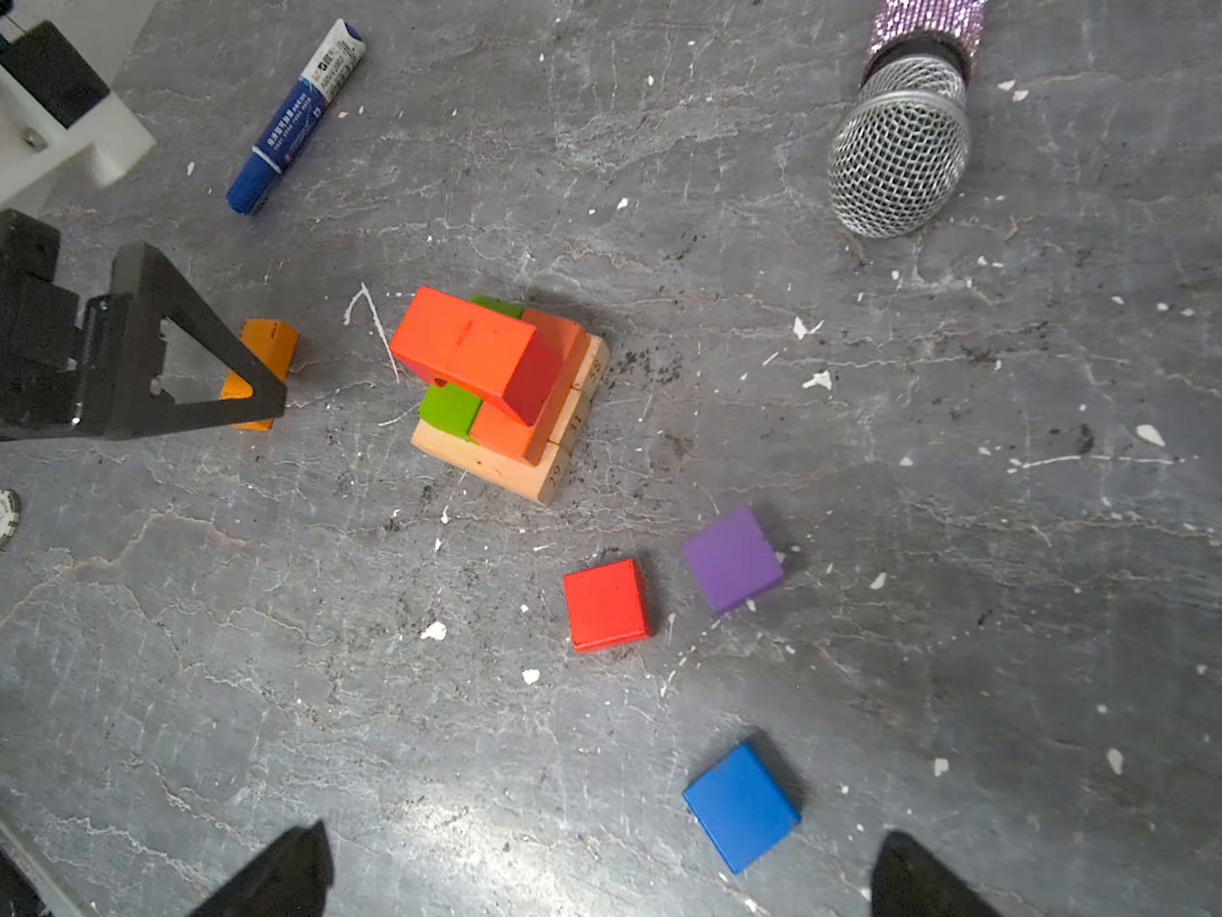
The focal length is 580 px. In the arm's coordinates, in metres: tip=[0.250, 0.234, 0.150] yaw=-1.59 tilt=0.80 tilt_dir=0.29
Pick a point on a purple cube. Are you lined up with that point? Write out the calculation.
Purple cube: at (735, 567)
Where the gripper would land if lowered straight down: (696, 773)
Gap right in the picture ≈ 0.019 m
Gap up in the picture ≈ 0.068 m
Picture right, in the arm's axes = (cos(yaw), sin(yaw)) = (cos(-1.59), sin(-1.59)) = (-0.019, -1.000)
Picture up, in the arm's axes = (-sin(yaw), cos(yaw)) = (1.000, -0.019)
Move = gap right × picture right + gap up × picture up = 0.019 × (-0.019, -1.000) + 0.068 × (1.000, -0.019) = (0.068, -0.020) m
New position = tip + move = (0.250, 0.234) + (0.068, -0.020) = (0.318, 0.214) m
Length of the move = √(0.068² + (-0.020)²) = 0.071 m
Lined up (within 0.02 m)? 0.071 ≥ 0.02, so no
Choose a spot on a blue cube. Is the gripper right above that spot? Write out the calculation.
Blue cube: at (741, 806)
Where the gripper would land if lowered straight down: (696, 773)
Gap right in the picture ≈ 0.015 m
Gap up in the picture ≈ -0.010 m
Picture right, in the arm's axes = (cos(yaw), sin(yaw)) = (cos(-1.59), sin(-1.59)) = (-0.019, -1.000)
Picture up, in the arm's axes = (-sin(yaw), cos(yaw)) = (1.000, -0.019)
Move = gap right × picture right + gap up × picture up = 0.015 × (-0.019, -1.000) + (-0.010) × (1.000, -0.019) = (-0.010, -0.015) m
New position = tip + move = (0.250, 0.234) + (-0.010, -0.015) = (0.240, 0.219) m
Length of the move = √((-0.010)² + (-0.015)²) = 0.018 m
Lined up (within 0.02 m)? 0.018 < 0.02, so yes
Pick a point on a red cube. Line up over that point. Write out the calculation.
Red cube: at (602, 592)
Where the gripper would land if lowered straight down: (696, 773)
Gap right in the picture ≈ -0.034 m
Gap up in the picture ≈ 0.062 m
Picture right, in the arm's axes = (cos(yaw), sin(yaw)) = (cos(-1.59), sin(-1.59)) = (-0.019, -1.000)
Picture up, in the arm's axes = (-sin(yaw), cos(yaw)) = (1.000, -0.019)
Move = gap right × picture right + gap up × picture up = -0.034 × (-0.019, -1.000) + 0.062 × (1.000, -0.019) = (0.063, 0.033) m
New position = tip + move = (0.250, 0.234) + (0.063, 0.033) = (0.313, 0.267) m
Length of the move = √(0.063² + 0.033²) = 0.071 m
Already lined up (within 0.02 m)? 0.071 ≥ 0.02, so no
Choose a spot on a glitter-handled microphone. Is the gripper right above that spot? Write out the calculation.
Glitter-handled microphone: at (904, 139)
Where the gripper would land if lowered straight down: (696, 773)
Gap right in the picture ≈ 0.089 m
Gap up in the picture ≈ 0.204 m
Picture right, in the arm's axes = (cos(yaw), sin(yaw)) = (cos(-1.59), sin(-1.59)) = (-0.019, -1.000)
Picture up, in the arm's axes = (-sin(yaw), cos(yaw)) = (1.000, -0.019)
Move = gap right × picture right + gap up × picture up = 0.089 × (-0.019, -1.000) + 0.204 × (1.000, -0.019) = (0.202, -0.093) m
New position = tip + move = (0.250, 0.234) + (0.202, -0.093) = (0.452, 0.141) m
Length of the move = √(0.202² + (-0.093)²) = 0.222 m
Lined up (within 0.02 m)? 0.222 ≥ 0.02, so no
